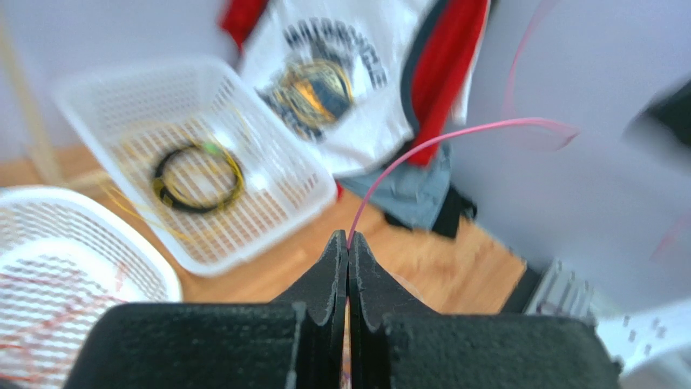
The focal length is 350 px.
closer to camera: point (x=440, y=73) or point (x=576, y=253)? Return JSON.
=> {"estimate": "point (x=440, y=73)"}
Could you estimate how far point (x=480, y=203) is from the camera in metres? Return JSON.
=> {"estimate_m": 0.773}
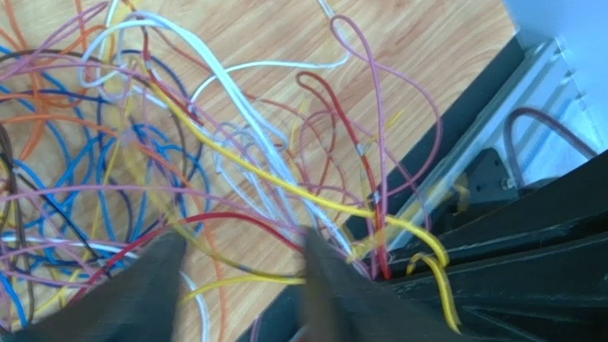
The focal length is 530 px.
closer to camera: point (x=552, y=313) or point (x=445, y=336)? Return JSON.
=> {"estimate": "point (x=445, y=336)"}
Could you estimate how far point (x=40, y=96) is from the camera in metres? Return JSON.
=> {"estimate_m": 0.244}
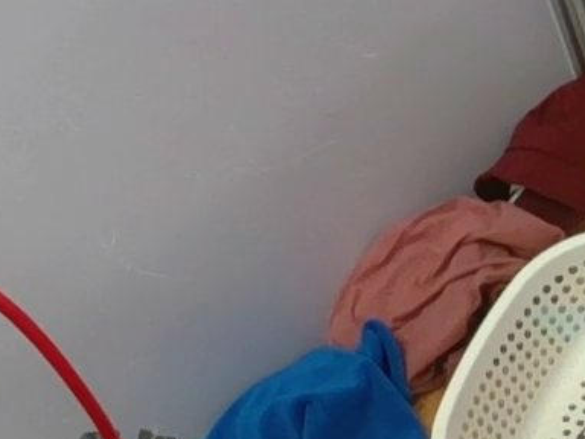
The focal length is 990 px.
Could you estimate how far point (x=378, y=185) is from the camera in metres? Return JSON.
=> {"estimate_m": 1.018}
